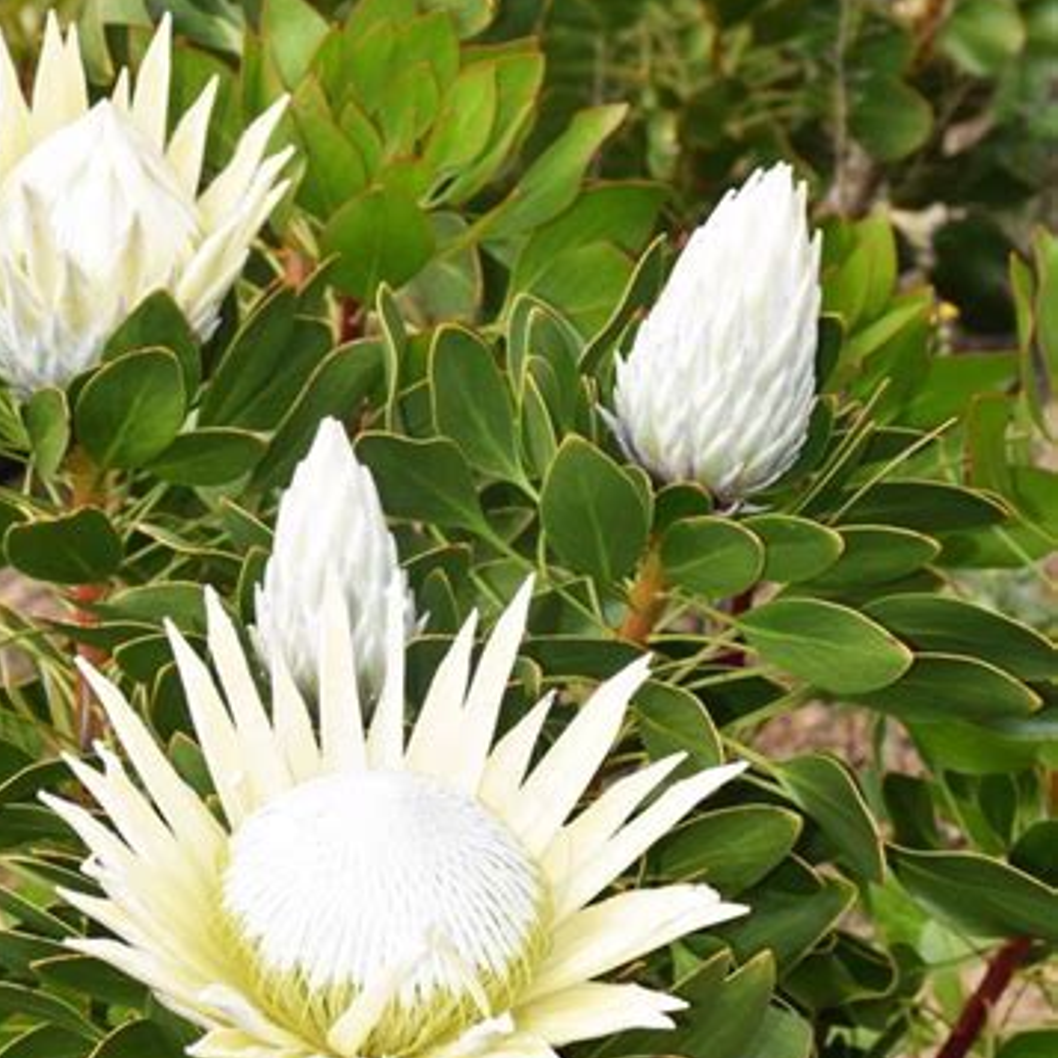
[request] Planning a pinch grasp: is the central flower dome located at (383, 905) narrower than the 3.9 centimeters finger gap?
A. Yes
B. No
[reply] B
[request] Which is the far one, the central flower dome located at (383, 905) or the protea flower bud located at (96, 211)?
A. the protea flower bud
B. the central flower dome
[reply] A
